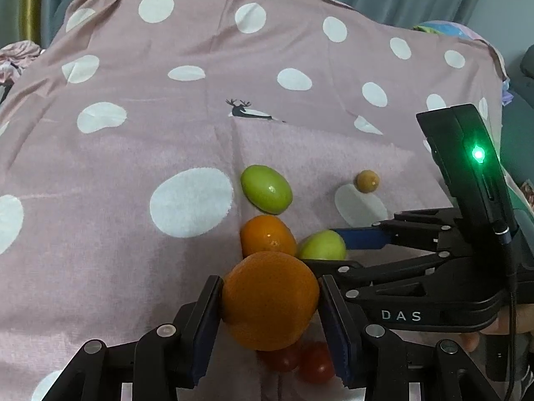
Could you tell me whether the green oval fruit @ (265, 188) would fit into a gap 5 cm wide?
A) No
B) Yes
B
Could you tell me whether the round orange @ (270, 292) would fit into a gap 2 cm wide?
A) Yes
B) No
B
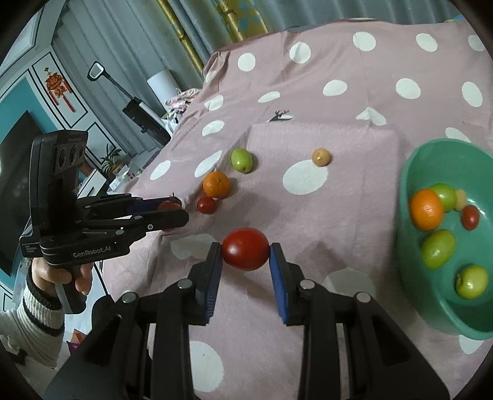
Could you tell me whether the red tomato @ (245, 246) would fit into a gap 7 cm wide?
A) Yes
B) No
A
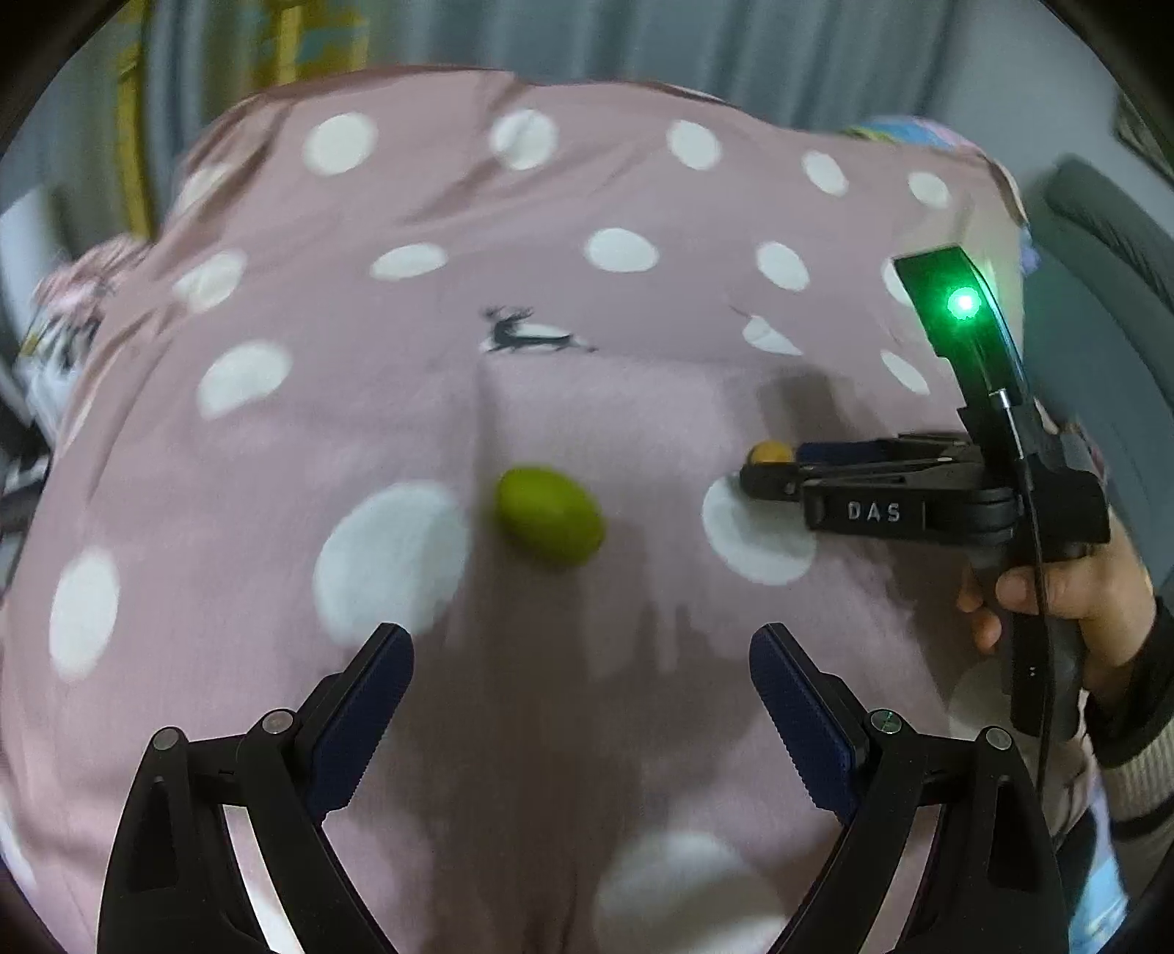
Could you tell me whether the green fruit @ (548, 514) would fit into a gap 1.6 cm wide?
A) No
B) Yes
A
